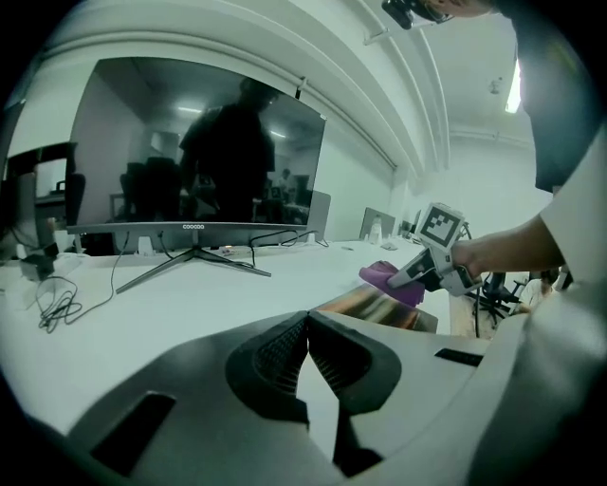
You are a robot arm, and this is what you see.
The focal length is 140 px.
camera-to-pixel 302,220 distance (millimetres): 425
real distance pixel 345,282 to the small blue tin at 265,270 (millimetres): can't see any small blue tin
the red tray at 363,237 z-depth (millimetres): not in the image
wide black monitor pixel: 194,142
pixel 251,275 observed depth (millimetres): 325
